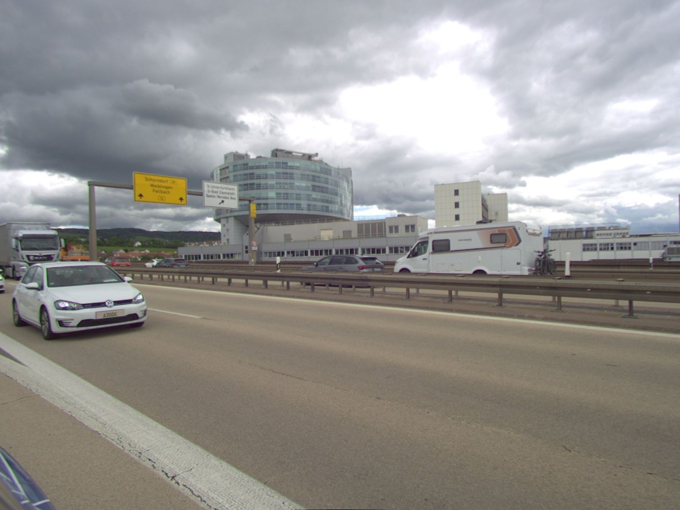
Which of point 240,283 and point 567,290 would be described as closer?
point 567,290

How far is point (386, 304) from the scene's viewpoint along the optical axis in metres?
11.2

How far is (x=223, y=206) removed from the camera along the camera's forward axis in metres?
41.1

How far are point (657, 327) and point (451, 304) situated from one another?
161 inches

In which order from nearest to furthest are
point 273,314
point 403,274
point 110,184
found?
point 273,314 → point 403,274 → point 110,184

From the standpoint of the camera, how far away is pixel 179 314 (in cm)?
1073

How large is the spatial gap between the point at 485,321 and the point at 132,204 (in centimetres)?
3378

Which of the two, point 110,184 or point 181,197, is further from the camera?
point 181,197

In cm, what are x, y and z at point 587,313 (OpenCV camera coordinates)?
(499, 114, 850)

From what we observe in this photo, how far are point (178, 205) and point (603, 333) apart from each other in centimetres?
3663

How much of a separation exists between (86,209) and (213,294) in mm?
23561

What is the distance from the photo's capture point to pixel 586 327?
7.30 m

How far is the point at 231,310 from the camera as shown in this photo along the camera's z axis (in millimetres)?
11027

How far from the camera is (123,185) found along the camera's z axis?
34.7 m

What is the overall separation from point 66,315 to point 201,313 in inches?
113

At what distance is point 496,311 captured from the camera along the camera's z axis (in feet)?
30.6

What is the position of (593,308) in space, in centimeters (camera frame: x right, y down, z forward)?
(550, 113, 918)

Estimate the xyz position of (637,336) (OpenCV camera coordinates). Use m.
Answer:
(4.64, 1.23, 6.57)

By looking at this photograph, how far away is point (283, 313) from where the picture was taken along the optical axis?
405 inches

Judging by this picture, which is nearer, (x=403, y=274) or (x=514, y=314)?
(x=514, y=314)

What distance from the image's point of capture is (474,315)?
9136 mm

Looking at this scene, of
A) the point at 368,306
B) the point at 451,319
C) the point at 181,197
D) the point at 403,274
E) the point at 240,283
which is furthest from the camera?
the point at 181,197

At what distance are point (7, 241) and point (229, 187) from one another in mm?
18083
